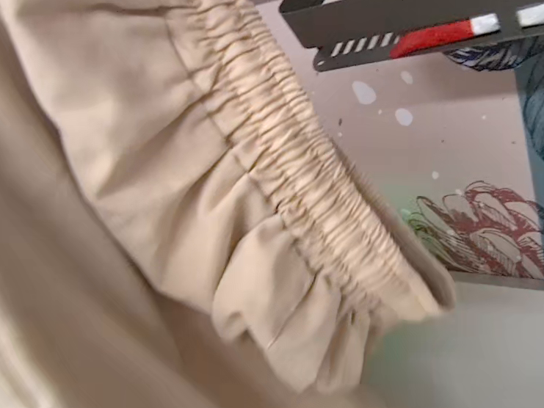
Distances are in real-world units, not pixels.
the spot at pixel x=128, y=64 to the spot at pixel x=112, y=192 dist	1.7 in
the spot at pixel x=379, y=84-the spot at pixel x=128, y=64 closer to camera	The spot at pixel x=128, y=64
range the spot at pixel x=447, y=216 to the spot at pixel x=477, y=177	3.1 in
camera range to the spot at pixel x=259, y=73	8.2 in
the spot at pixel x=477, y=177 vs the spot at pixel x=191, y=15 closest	The spot at pixel x=191, y=15
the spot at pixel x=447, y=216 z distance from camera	24.9 in
